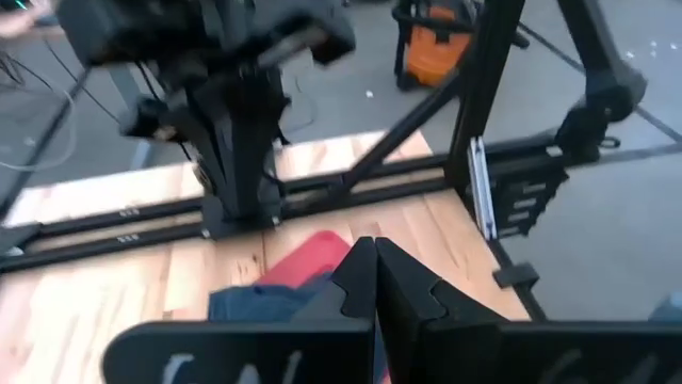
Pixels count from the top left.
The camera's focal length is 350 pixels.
Query: Depth ordering question: the spot at (502, 108) in front of the spot at (180, 293) relative to the camera?
Result: Nope.
Query: How far is the spot at (378, 368) from me, looking through this camera?
Result: ~35.4 centimeters.
Query: distance the spot at (502, 108) and the spot at (378, 368)
Result: ~232.2 centimeters.
Query: is the camera less than 100 centimeters away from the spot at (173, 197)
Result: Yep.
